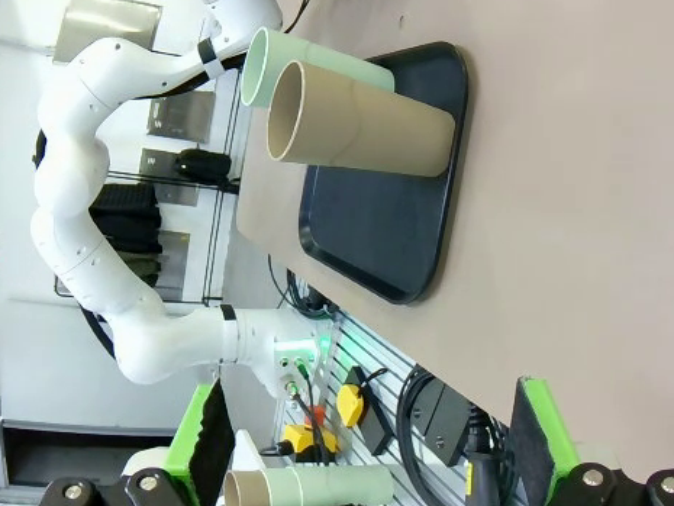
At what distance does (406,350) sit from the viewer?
517 mm

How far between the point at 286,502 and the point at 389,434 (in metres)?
0.196

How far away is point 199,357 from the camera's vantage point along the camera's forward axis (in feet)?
3.104

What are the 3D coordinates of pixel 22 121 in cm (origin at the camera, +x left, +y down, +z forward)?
(249.0, -102.4, 354.6)

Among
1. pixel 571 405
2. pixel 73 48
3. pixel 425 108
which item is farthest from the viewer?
pixel 73 48

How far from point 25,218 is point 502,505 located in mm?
4203

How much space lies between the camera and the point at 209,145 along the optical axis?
416.8 cm

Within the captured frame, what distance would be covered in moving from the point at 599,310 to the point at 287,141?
0.956ft

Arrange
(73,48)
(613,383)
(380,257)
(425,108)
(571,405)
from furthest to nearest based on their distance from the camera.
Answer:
(73,48) > (380,257) > (425,108) > (571,405) > (613,383)

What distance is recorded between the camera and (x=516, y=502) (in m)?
0.536

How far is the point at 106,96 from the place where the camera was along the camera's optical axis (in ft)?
2.327

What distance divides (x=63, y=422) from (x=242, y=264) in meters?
2.229

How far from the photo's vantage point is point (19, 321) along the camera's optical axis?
383.0 cm

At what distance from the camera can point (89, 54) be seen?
69.0 cm

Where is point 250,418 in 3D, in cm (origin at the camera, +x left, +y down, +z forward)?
(62.9, 118.5, 362.1)

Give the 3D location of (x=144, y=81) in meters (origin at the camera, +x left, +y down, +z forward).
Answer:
(0.289, -0.253, 0.720)

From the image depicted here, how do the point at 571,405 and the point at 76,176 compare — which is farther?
the point at 76,176

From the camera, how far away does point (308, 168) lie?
0.758 metres

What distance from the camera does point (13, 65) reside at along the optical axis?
11.194ft

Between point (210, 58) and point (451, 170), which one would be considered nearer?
point (451, 170)

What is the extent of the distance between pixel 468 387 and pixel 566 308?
123 millimetres

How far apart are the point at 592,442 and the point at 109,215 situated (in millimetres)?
3844
